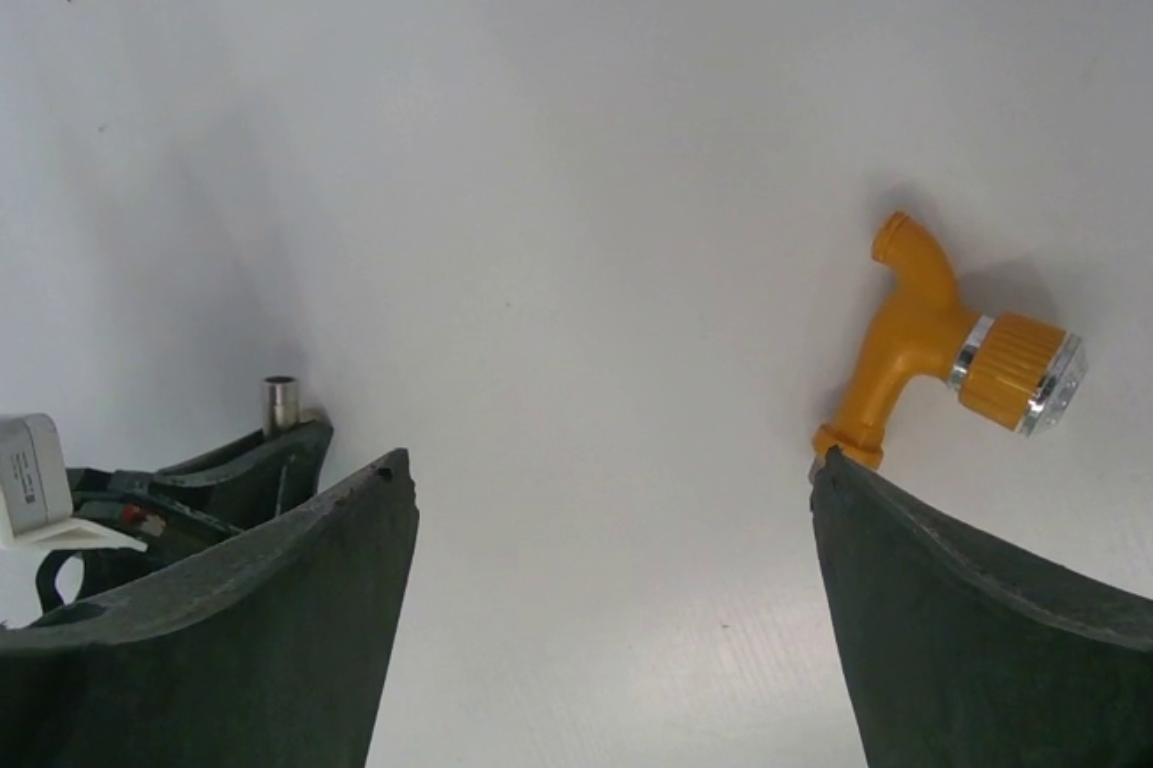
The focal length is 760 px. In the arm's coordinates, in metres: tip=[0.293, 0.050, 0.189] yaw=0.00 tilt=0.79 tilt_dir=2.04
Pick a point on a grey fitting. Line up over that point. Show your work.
Grey fitting: at (279, 402)
Spot straight below the gripper: (801, 337)
Error right in the picture ≈ -0.274 m
Error up in the picture ≈ -0.050 m
Picture right, in the arm's axes = (cos(yaw), sin(yaw)) = (cos(0.00), sin(0.00)) = (1.000, 0.000)
Picture up, in the arm's axes = (-sin(yaw), cos(yaw)) = (0.000, 1.000)
Move = error right · picture right + error up · picture up = -0.274 · (1.000, 0.000) + (-0.050) · (0.000, 1.000) = (-0.274, -0.050) m
Target = tip + move = (0.293, 0.050) + (-0.274, -0.050) = (0.019, 0.000) m
Length of the move = √((-0.274)² + (-0.050)²) = 0.279 m
Lined up already (within 0.02 m)? 0.279 ≥ 0.02, so no
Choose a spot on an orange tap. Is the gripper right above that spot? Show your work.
Orange tap: at (924, 333)
Spot straight below the gripper: (801, 337)
Error right in the picture ≈ 0.048 m
Error up in the picture ≈ 0.008 m
Picture right, in the arm's axes = (cos(yaw), sin(yaw)) = (cos(0.00), sin(0.00)) = (1.000, 0.000)
Picture up, in the arm's axes = (-sin(yaw), cos(yaw)) = (0.000, 1.000)
Move = error right · picture right + error up · picture up = 0.048 · (1.000, 0.000) + 0.008 · (0.000, 1.000) = (0.048, 0.008) m
Target = tip + move = (0.293, 0.050) + (0.048, 0.008) = (0.341, 0.058) m
Length of the move = √(0.048² + 0.008²) = 0.049 m
Lined up (within 0.02 m)? 0.049 ≥ 0.02, so no
